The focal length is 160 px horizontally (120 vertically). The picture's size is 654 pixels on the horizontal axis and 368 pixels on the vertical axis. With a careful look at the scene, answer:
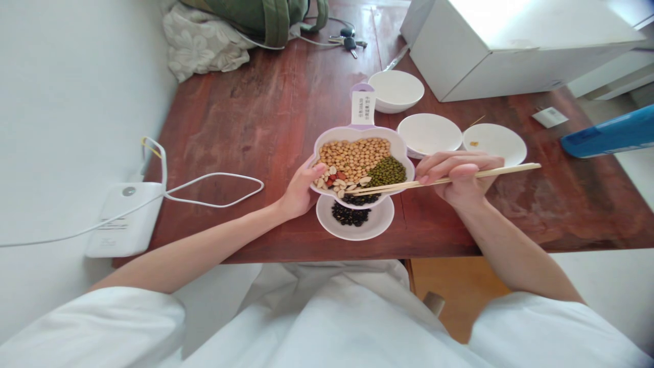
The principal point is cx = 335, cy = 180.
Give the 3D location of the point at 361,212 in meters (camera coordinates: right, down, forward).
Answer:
(0.047, 0.075, 0.290)

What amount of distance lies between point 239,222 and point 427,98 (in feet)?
1.725

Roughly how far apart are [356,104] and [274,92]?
288mm

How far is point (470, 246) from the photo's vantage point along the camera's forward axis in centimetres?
29.3

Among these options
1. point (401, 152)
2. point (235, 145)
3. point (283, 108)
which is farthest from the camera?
point (283, 108)

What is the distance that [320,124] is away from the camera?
1.165 feet

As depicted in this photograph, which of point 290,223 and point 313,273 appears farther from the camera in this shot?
point 313,273

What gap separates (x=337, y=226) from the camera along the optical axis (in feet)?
0.861

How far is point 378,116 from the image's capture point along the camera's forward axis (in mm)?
376

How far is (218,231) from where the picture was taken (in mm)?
229

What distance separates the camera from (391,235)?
29.2 cm

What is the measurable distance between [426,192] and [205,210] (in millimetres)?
414

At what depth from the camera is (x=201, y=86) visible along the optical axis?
1.204ft

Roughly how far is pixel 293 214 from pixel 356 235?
0.106 meters

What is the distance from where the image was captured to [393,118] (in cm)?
37.5

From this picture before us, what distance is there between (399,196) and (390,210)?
8.0cm

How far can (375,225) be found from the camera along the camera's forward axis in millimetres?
257

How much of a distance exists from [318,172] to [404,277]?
0.461 meters

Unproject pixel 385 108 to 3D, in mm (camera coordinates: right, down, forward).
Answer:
(102, -196, 328)

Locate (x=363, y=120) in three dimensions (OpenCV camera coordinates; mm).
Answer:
(34, -99, 200)

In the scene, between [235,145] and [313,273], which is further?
[313,273]

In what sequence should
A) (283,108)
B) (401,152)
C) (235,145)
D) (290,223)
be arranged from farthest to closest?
(283,108) → (235,145) → (290,223) → (401,152)
